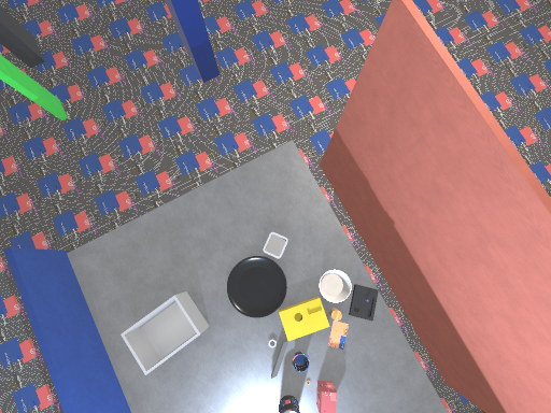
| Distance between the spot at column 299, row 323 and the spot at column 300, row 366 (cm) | 13.9 cm |
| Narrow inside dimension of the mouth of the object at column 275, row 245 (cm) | 5.5 cm |
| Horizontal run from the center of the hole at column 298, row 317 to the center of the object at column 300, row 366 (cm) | 13.7 cm |
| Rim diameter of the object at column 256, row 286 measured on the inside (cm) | 20.6 cm |
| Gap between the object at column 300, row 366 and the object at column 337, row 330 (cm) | 8.7 cm |
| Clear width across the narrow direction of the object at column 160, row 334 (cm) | 12.8 cm |
